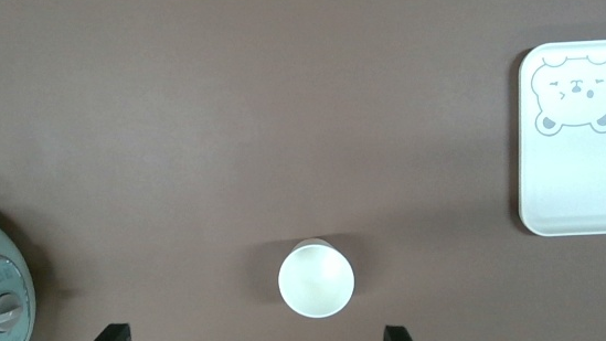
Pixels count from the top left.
estimated width of the upright cup seen at (316, 279) ... 3.1 inches
the upright cup seen at (316, 279) camera depth ... 17.7 inches
